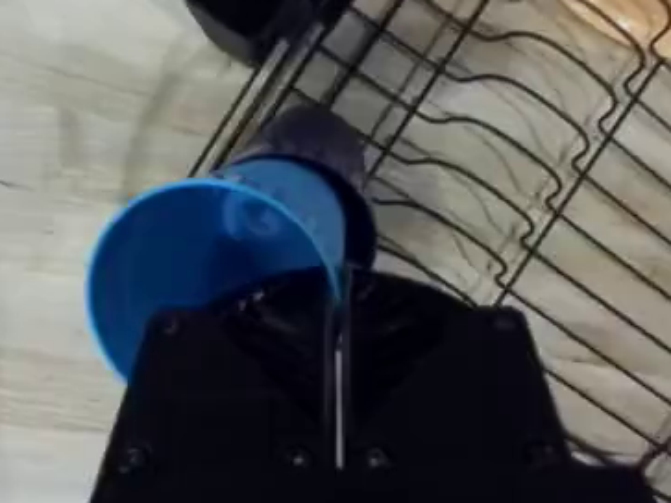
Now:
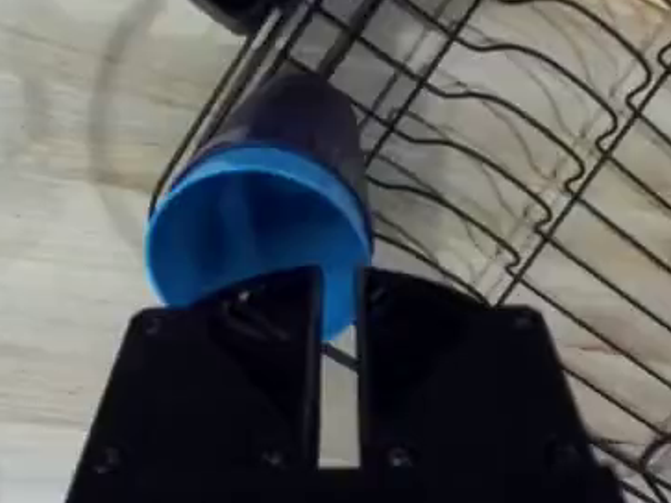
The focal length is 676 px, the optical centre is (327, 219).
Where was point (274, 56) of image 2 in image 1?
[280, 89]
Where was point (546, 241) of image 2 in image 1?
[532, 254]
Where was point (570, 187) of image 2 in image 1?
[551, 204]
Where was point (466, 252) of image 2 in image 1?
[461, 268]
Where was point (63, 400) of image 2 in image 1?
[87, 408]
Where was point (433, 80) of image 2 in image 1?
[423, 109]
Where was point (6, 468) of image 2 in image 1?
[32, 474]
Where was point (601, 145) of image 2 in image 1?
[577, 165]
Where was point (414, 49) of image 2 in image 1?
[406, 82]
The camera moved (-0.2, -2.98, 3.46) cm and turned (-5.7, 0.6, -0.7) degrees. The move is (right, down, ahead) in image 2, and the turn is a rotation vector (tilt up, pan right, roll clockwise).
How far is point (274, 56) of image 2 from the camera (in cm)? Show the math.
Match in image 1: (280, 89)
Lens distortion: small
Without the rotation = (280, 89) rotated by (5.7, -0.6, 0.7) degrees = (274, 17)
Shift in y = 17 - 56 = -39 px
Pixels from centre = 17 - 219 = -202 px
Depth = (focal length · move down - pixels from centre · move ahead) / shift = (676 · (-2.98) - (-202) · 3.46) / (-39) = (-2014.48 - (-698.92)) / (-39) = -1315.56 / (-39) = 33.7 cm
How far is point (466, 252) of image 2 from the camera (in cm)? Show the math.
Match in image 1: (461, 268)
Lens distortion: small
Without the rotation = (461, 268) rotated by (5.7, -0.6, 0.7) degrees = (453, 202)
Shift in y = 202 - 252 = -50 px
Pixels from centre = 202 - 219 = -17 px
Depth = (focal length · move down - pixels from centre · move ahead) / shift = (676 · (-2.98) - (-17) · 3.46) / (-50) = (-2014.48 - (-58.82)) / (-50) = -1955.66 / (-50) = 39.1 cm
